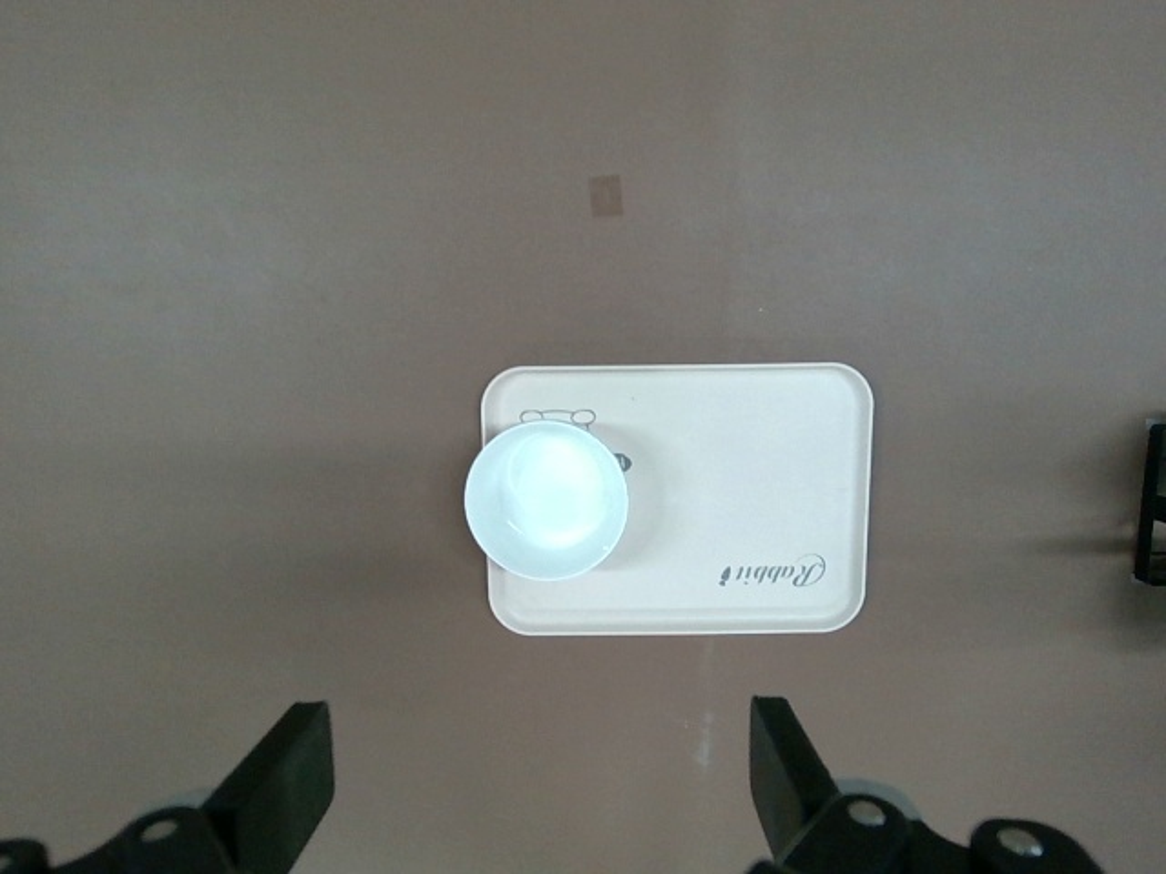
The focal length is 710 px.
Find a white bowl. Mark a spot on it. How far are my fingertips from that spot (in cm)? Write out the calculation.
Where the fingertips would meet: pixel (544, 711), depth ≈ 16.4 cm
White bowl: pixel (543, 483), depth ≈ 55.6 cm
Forward = object depth - fingertip depth = 55.6 - 16.4 = 39.2 cm
Right of the fingertips ≈ -2.5 cm
Down from the fingertips ≈ -3.2 cm
Distance = √(forward² + right² + down²) = √(39.2² + (-2.5)² + (-3.2)²) = 39.4 cm
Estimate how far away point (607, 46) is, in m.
0.52
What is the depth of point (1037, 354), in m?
0.55
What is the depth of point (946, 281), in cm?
54.2
